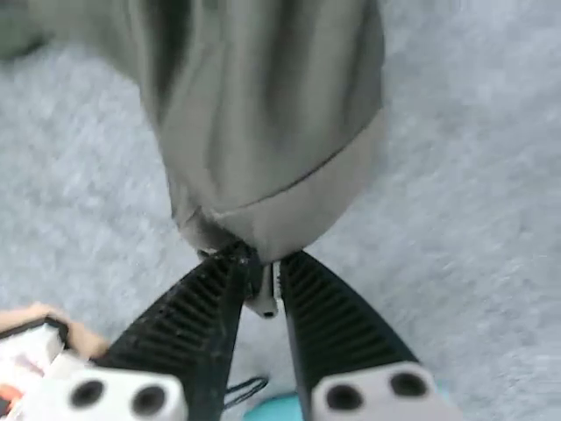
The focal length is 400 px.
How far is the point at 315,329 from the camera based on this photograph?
3.76 inches

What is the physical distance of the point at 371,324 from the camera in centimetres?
9.3

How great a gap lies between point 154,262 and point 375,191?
13.3 centimetres

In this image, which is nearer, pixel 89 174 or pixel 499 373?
pixel 89 174

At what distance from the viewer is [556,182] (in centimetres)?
18.9

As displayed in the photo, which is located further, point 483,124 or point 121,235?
point 121,235

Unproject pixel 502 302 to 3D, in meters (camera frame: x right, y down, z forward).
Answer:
(0.129, 0.055, 0.228)

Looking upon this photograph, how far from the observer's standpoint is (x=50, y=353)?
267 mm

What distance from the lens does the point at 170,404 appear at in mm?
72

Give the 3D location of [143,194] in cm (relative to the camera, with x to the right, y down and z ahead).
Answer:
(-7.1, -0.6, 21.2)

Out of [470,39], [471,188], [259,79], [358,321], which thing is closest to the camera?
[358,321]

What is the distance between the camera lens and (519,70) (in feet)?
0.55

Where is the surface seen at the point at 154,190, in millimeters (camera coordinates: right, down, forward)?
(-64, -7, 211)

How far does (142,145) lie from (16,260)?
0.12 meters

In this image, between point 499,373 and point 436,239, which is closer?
point 436,239

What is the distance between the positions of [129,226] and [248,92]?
0.12 m

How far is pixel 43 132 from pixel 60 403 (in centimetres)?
16.6

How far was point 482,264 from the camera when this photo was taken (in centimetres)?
21.5

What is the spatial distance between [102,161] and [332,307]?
0.505 feet

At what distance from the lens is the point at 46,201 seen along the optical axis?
0.723ft

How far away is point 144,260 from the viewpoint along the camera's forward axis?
0.23 metres

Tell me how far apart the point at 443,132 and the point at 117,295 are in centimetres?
20.9

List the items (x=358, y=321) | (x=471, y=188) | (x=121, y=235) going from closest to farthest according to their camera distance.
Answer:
(x=358, y=321), (x=471, y=188), (x=121, y=235)
